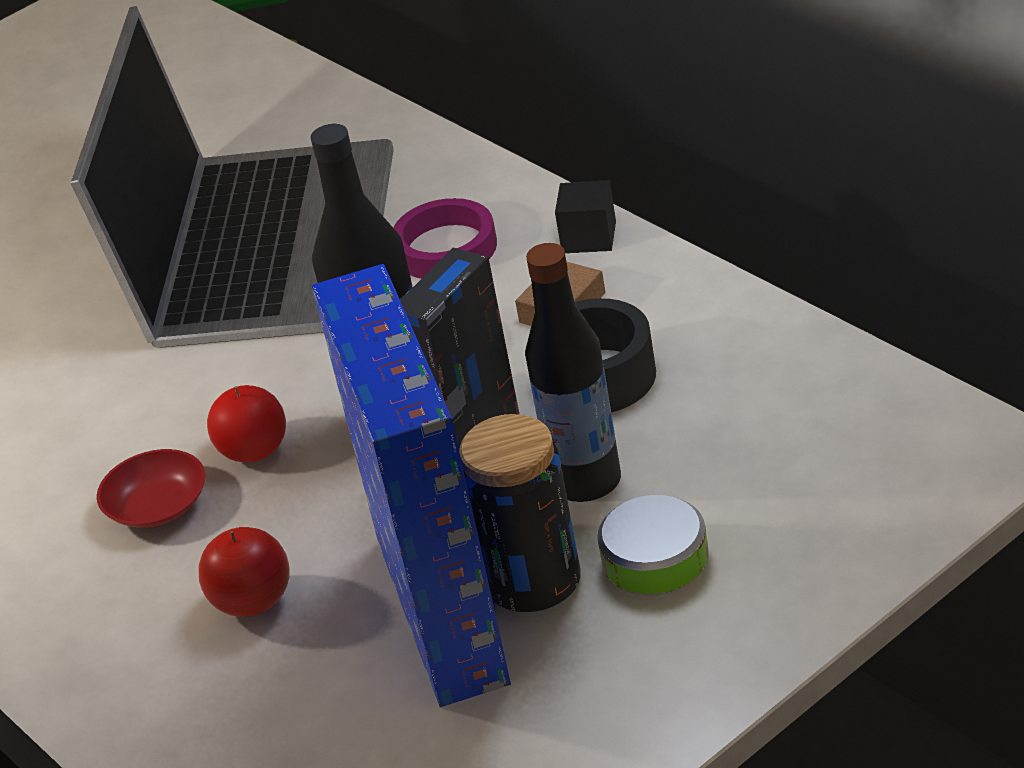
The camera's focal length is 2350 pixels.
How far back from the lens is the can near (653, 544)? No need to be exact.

6 feet

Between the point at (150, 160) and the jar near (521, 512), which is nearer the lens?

The jar near (521, 512)

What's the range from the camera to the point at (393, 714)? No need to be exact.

6 feet

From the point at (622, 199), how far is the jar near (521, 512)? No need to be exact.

3 feet

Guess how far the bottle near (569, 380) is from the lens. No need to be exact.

6 feet

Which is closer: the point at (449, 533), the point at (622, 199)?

The point at (449, 533)

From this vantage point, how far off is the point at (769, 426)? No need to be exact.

6 feet

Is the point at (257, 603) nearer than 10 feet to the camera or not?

Yes

